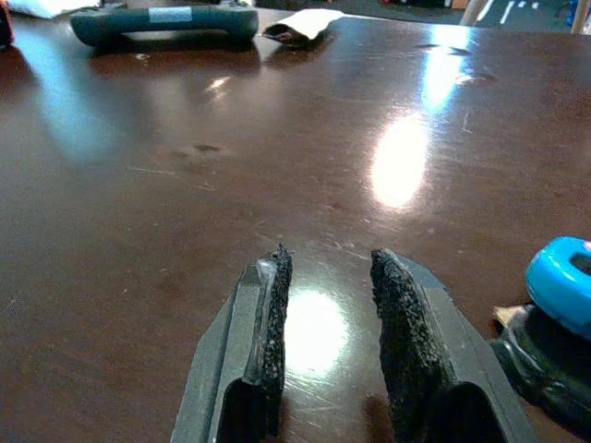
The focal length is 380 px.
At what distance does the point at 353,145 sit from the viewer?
0.271 m

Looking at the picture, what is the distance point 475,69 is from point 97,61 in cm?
41.9

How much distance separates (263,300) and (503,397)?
48mm

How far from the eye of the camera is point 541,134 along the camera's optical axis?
0.930ft

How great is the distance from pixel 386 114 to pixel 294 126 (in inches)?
3.13

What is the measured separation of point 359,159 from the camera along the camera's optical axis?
9.99 inches

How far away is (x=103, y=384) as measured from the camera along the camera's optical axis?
131mm

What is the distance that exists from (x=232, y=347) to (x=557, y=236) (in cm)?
18.7

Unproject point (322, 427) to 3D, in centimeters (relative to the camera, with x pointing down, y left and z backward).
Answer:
(6.6, -0.9, -11.7)

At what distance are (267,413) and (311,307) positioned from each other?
0.283ft

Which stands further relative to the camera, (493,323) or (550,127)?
(550,127)

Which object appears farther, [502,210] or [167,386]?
[502,210]

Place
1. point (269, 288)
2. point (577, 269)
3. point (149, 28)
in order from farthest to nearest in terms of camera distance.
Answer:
point (149, 28) > point (577, 269) > point (269, 288)

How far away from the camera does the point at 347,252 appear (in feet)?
0.592

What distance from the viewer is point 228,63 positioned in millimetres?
418

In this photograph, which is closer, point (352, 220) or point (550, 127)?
point (352, 220)

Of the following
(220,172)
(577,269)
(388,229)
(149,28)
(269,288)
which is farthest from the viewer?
(149,28)

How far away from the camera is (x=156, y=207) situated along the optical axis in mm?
213

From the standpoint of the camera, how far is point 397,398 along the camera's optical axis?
0.081m

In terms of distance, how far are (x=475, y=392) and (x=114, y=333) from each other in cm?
13.3

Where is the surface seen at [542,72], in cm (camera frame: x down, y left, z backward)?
(-15.2, -25.8, -38.9)

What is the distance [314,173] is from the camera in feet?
0.784

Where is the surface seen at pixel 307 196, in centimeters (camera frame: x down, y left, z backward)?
(-1.2, -0.7, -21.9)
